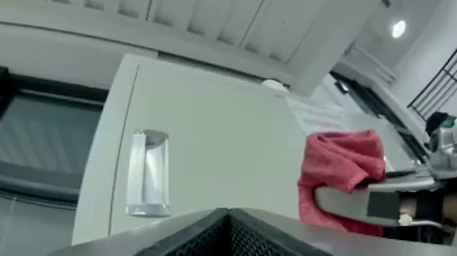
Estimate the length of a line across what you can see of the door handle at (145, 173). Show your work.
Real size ≈ 4.3 cm
Endpoints: (128, 173), (169, 173)
Size in the image = 169 - 128 = 41 px
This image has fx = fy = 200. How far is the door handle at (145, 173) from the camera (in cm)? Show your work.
Depth = focal length × real size / size in the image = 200 × 4.3 / 41 = 21.0 cm
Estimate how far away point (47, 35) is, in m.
0.89
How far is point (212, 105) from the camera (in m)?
0.33
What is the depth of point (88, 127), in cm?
110.6
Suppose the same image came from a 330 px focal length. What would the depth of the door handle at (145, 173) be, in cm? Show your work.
Depth = focal length × real size / size in the image = 330 × 4.3 / 41 = 34.6 cm
